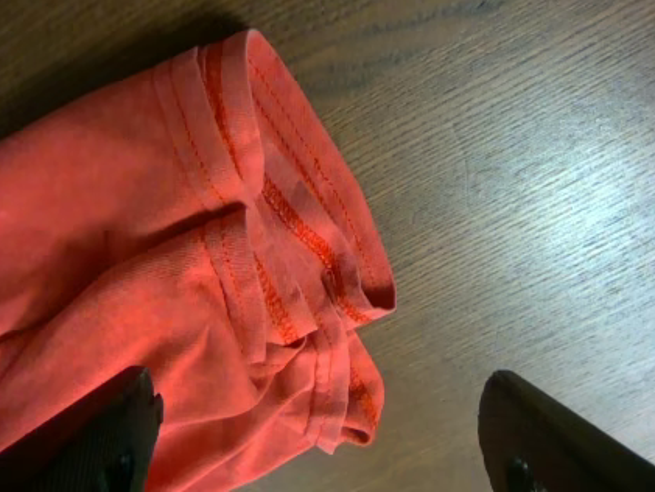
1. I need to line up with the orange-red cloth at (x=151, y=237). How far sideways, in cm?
5.4 to the left
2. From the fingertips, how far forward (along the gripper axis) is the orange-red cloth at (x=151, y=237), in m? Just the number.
0.073
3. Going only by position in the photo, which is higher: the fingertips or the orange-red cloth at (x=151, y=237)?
the orange-red cloth at (x=151, y=237)
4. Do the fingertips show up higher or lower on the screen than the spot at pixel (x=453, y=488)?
higher
